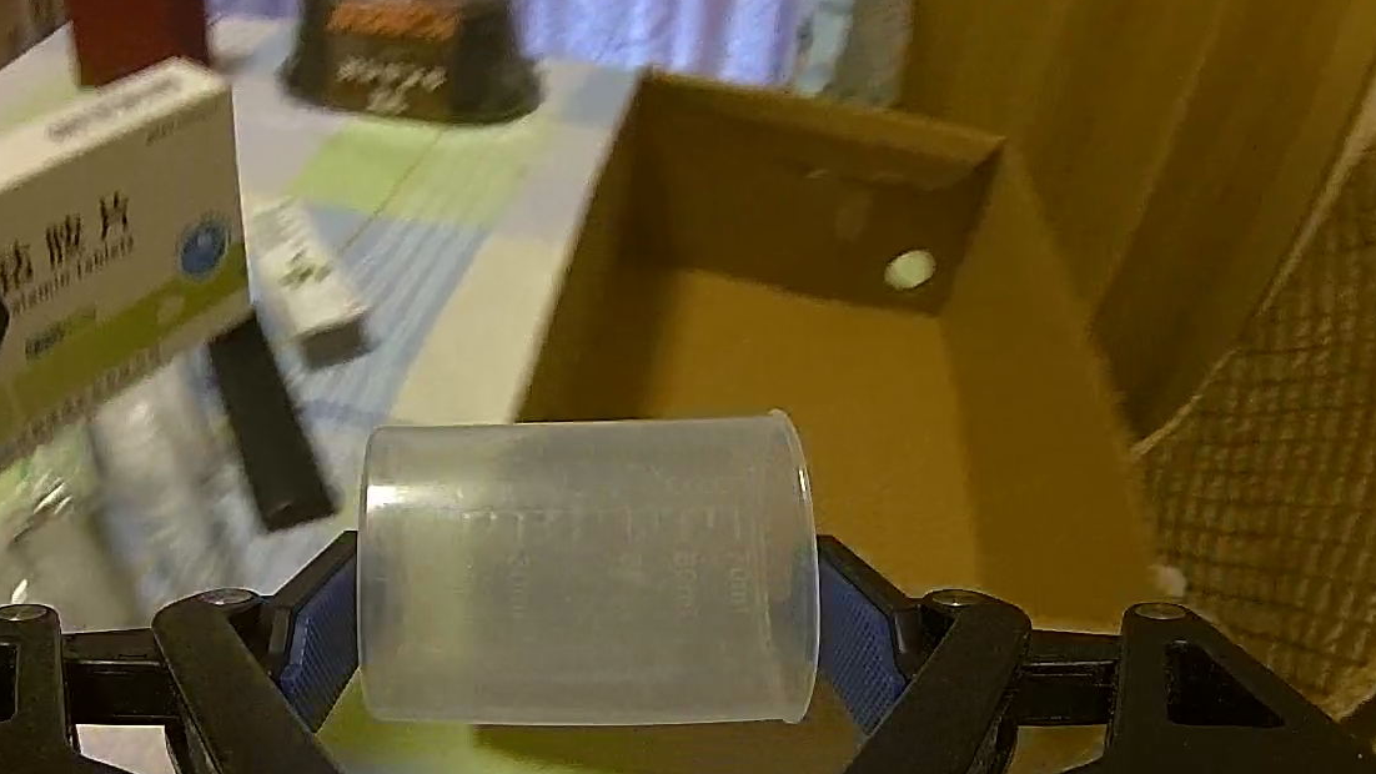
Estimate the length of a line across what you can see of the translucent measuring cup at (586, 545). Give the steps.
Real span ≈ 4.4 cm
Endpoints: (583, 423), (591, 724)
Apparent span = √((591 − 583)² + (724 − 423)²) = 301 px
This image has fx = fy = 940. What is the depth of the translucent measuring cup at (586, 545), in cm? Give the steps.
Depth = focal length × real span / apparent span = 940 × 4.4 / 301 = 13.7 cm
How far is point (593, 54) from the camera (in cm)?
166.6
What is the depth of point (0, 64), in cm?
133.1
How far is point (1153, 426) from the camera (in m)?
0.95
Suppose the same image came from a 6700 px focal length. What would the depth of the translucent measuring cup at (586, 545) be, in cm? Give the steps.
Depth = focal length × real span / apparent span = 6700 × 4.4 / 301 = 97.9 cm
